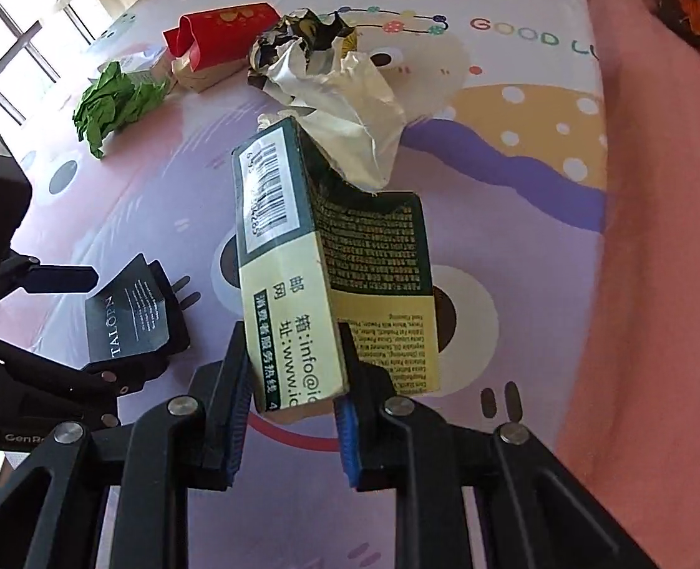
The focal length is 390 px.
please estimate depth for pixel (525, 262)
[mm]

It's about 189 millimeters away.

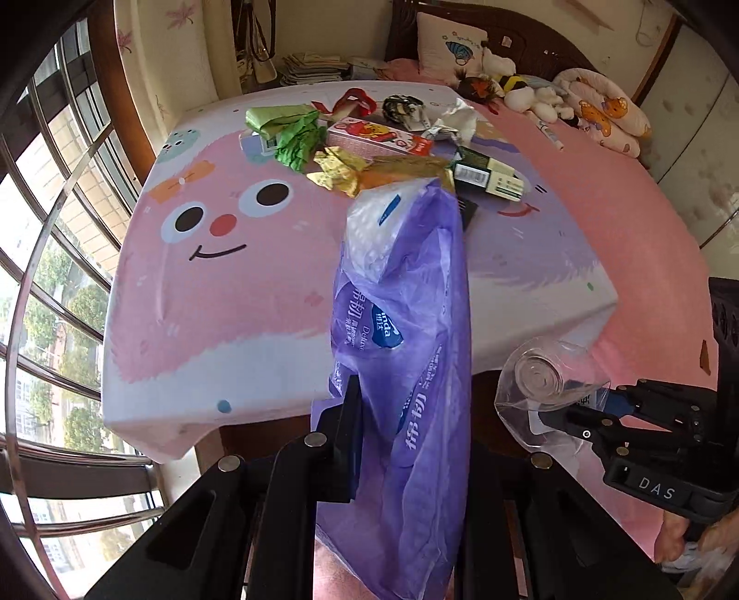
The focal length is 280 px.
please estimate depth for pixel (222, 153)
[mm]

It's about 309 millimeters away.

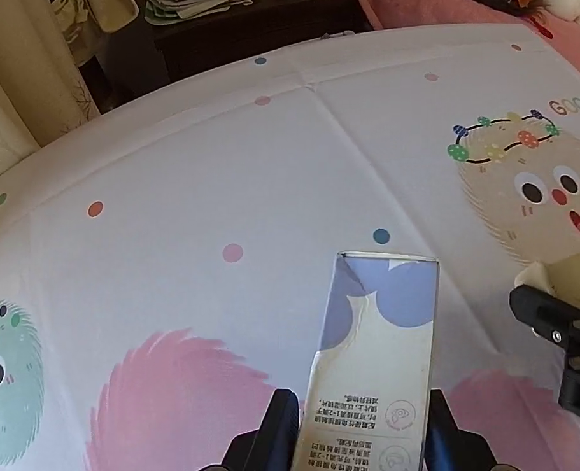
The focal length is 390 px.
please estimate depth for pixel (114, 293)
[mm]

It's about 224 millimeters away.

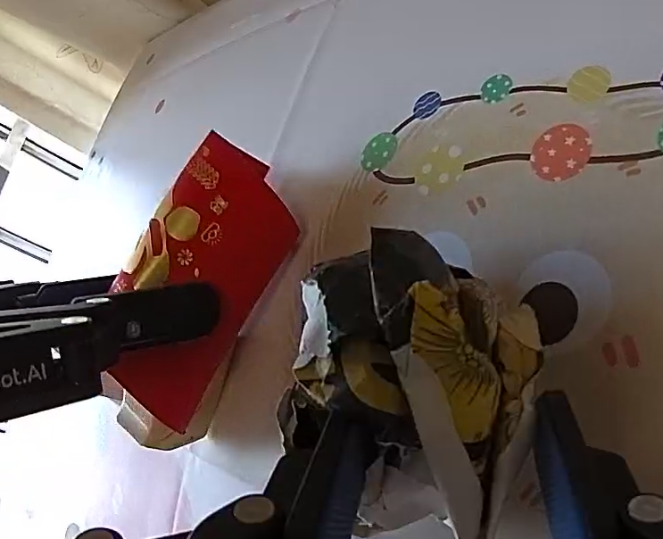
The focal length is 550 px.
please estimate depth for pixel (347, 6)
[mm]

It's about 269 millimeters away.

